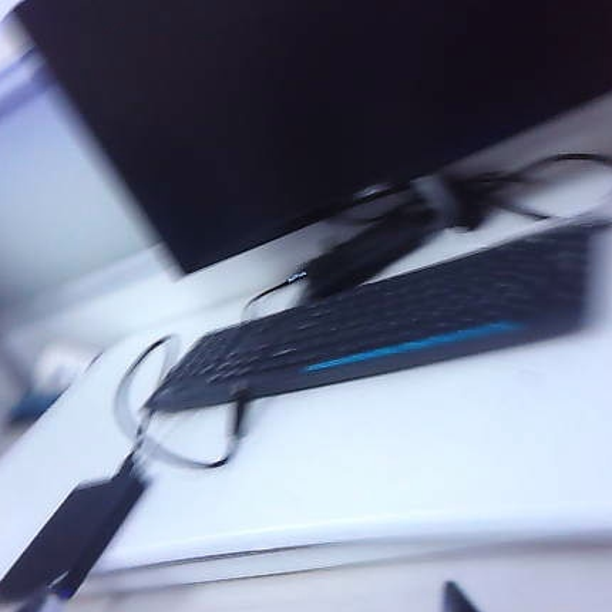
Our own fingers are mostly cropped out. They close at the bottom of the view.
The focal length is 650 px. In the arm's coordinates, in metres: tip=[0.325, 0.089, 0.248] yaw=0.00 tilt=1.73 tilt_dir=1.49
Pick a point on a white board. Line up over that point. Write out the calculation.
White board: at (449, 454)
Where the gripper would land: below the image
Error right in the image ≈ 0.015 m
Error up in the image ≈ 0.270 m
Image right, in the arm's axes = (cos(yaw), sin(yaw)) = (cos(0.00), sin(0.00)) = (1.000, 0.000)
Image up, in the arm's axes = (-sin(yaw), cos(yaw)) = (0.000, 1.000)
Move = error right · image right + error up · image up = 0.015 · (1.000, 0.000) + 0.270 · (0.000, 1.000) = (0.015, 0.270) m
Goal = tip + move = (0.325, 0.089) + (0.015, 0.270) = (0.340, 0.359) m
Distance to move = √(0.015² + 0.270²) = 0.270 m
Lined up already (within 0.02 m)? 0.270 ≥ 0.02, so no
